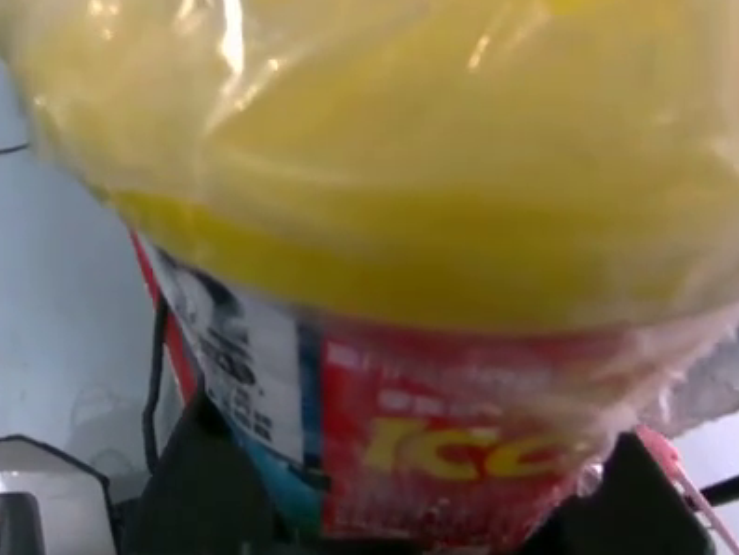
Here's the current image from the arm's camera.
Which is nearest the camera out of the surface at x=62, y=254 and the surface at x=157, y=434? Format: JSON
=> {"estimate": "surface at x=157, y=434"}
Please estimate how far the surface at x=64, y=477 lies from the surface at x=62, y=254. In millimetres, please. Format: JSON
=> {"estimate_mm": 558}
How far away does the surface at x=136, y=315 sit from the point where this was shot, in millimetres? Format: JSON
=> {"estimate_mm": 1177}
What's the z-distance of the surface at x=30, y=341 from the camera, in millimetres? Format: JSON
=> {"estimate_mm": 1116}
distance from the surface at x=157, y=434 to the surface at x=45, y=419, in millimetres? Format: JSON
=> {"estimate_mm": 213}
Order the surface at x=64, y=477 and the surface at x=45, y=419 by distance to the camera: which is closest? Format: JSON
=> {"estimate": "surface at x=64, y=477"}
How far is the surface at x=77, y=300 from the surface at x=136, y=315, in millimetres? Format: JSON
=> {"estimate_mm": 124}
What's the camera depth reading for the surface at x=77, y=300, in millimetres? Format: JSON
=> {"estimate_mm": 1173}
